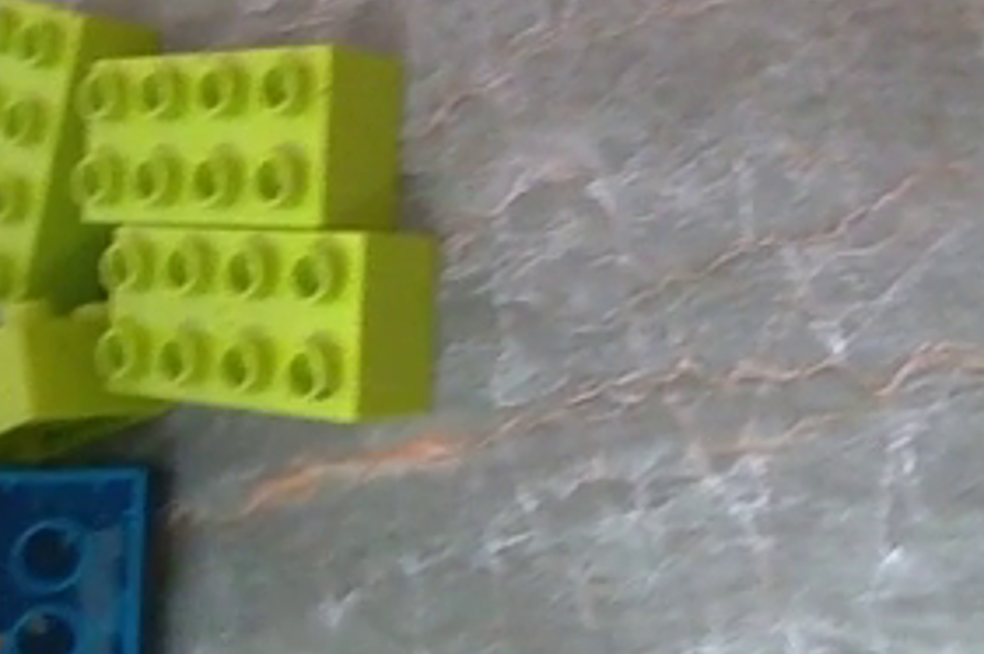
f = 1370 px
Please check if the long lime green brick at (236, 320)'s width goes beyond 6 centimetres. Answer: no
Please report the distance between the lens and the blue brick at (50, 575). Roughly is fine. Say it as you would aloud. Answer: twenty-six centimetres
